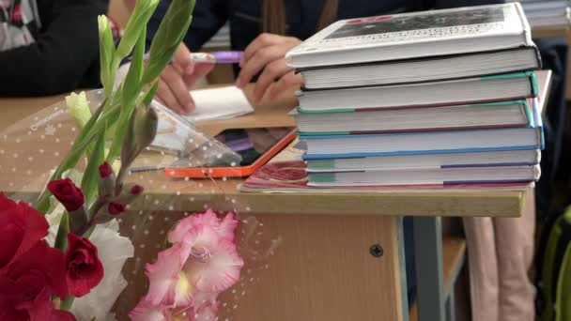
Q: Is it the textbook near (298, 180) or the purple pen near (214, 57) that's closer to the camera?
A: textbook
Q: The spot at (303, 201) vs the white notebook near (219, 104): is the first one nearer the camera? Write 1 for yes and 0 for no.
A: 1
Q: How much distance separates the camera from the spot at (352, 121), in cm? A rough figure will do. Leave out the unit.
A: 97
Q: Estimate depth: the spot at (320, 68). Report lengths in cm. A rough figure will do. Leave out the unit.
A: 96
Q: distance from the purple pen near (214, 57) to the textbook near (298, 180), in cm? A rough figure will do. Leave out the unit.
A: 44
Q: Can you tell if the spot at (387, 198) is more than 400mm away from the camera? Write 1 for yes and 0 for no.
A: 1
